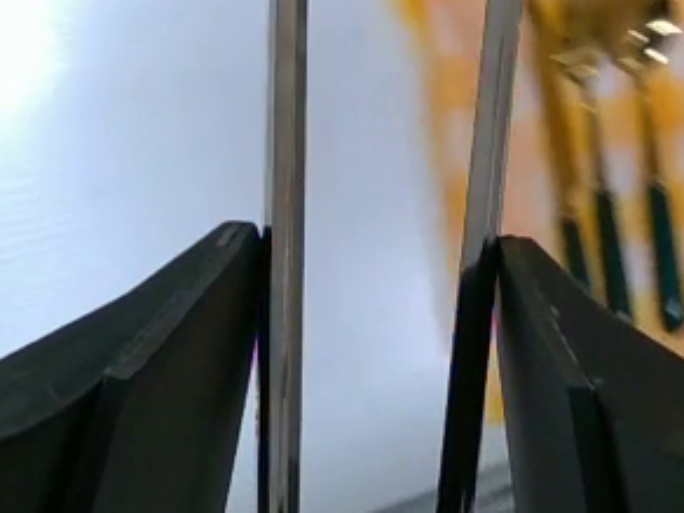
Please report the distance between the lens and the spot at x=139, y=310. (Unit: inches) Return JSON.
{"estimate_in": 4.3}
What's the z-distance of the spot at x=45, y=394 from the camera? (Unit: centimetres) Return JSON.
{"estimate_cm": 8.5}
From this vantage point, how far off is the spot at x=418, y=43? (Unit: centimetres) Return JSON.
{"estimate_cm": 40.5}
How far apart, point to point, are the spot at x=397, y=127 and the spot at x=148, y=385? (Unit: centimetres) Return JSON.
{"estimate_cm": 33.1}
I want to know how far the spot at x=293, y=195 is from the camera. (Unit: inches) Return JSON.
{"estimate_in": 15.9}
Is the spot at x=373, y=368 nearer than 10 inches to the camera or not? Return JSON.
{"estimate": false}
